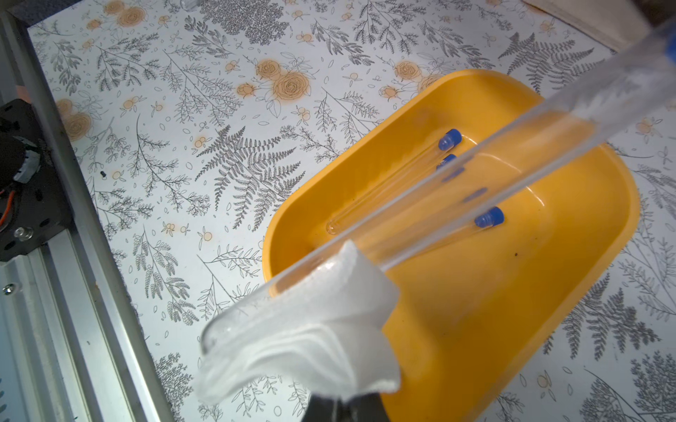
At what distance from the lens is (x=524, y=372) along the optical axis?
18.6cm

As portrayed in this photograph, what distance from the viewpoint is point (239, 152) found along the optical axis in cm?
26.3

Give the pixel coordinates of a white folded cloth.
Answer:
[310,328]

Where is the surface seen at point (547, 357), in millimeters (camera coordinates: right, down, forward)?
(164, 108, 188)

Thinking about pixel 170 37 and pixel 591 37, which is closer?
pixel 591 37

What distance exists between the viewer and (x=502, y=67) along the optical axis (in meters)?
0.28

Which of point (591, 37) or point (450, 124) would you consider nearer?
point (450, 124)

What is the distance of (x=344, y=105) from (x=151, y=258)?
251 mm

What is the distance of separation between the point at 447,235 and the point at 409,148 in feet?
0.28

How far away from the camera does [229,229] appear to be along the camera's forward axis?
236 millimetres

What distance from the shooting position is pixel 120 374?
203 mm

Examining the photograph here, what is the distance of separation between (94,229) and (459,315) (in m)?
0.36

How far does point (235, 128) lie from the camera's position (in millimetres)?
273

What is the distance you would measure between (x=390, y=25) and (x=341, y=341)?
36.4cm

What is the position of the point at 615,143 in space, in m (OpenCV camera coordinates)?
(0.281, -0.067, 0.242)

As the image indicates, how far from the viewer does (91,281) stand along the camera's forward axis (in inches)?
9.02

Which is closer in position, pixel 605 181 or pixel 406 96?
pixel 605 181

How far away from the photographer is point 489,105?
0.21 metres
